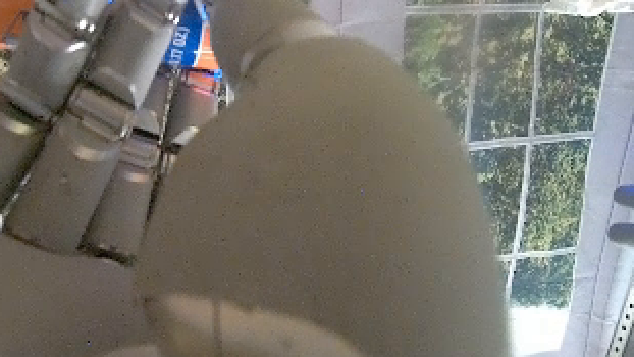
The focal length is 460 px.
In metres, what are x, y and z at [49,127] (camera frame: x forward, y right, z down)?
(0.088, -0.058, -0.010)

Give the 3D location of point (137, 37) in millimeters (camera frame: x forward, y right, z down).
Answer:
(94, -40, -29)

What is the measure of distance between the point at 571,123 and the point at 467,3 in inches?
11.45

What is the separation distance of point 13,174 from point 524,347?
104.8cm

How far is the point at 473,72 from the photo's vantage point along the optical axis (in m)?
0.786

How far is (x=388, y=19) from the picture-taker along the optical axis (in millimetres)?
694

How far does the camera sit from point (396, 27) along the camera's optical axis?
0.704 meters

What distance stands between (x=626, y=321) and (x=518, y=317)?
1358mm

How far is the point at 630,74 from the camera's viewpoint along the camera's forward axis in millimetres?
917

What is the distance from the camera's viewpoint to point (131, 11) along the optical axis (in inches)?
3.71

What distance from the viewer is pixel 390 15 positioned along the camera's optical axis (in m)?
0.694

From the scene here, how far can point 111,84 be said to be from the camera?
9.3 centimetres

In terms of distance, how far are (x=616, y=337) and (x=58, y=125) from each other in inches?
93.94

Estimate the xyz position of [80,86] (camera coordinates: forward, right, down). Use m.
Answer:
(0.091, -0.052, -0.019)

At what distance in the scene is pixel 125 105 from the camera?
0.096m

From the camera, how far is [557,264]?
0.971 metres

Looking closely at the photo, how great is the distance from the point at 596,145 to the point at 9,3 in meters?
0.991
